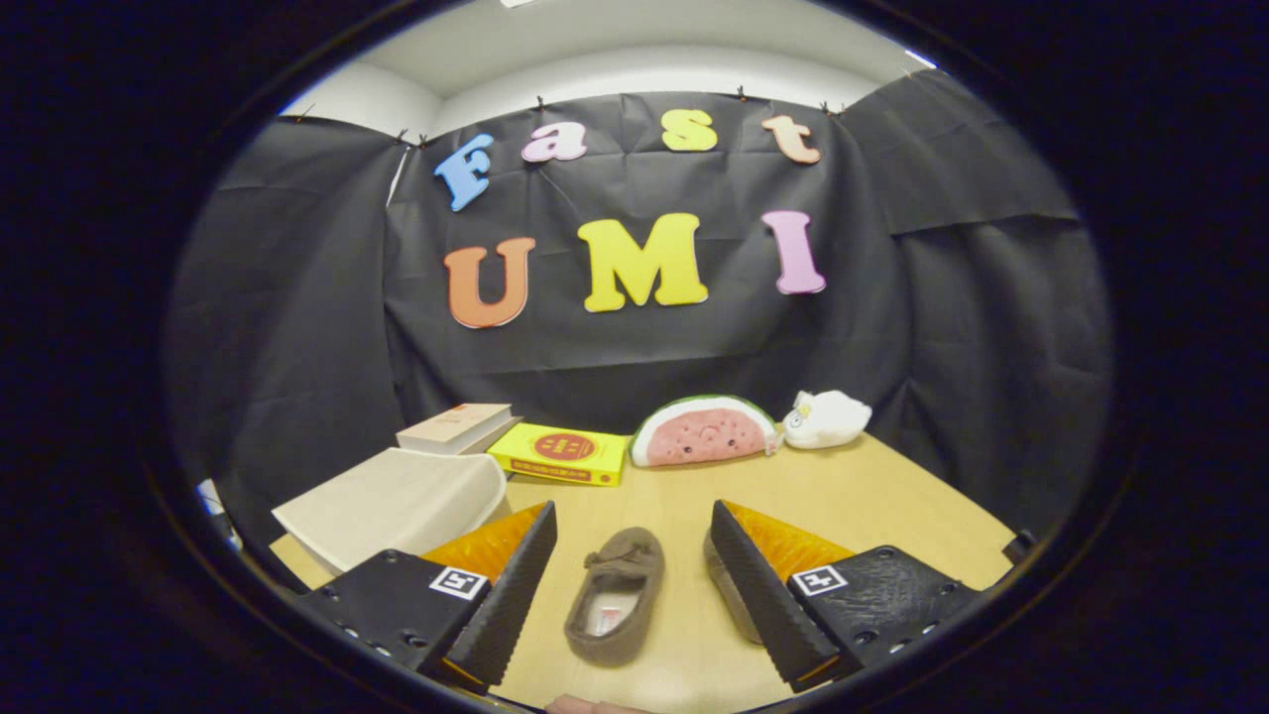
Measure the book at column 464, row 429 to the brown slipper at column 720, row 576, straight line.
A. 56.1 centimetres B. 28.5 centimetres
A
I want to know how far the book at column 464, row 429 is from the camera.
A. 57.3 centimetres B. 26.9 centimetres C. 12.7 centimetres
A
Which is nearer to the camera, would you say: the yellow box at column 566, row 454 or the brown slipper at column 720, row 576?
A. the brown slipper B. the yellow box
A
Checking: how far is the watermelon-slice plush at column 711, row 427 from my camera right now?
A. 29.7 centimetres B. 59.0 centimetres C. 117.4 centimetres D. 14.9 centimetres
B
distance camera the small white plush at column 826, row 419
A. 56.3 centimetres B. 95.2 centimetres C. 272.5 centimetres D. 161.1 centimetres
A
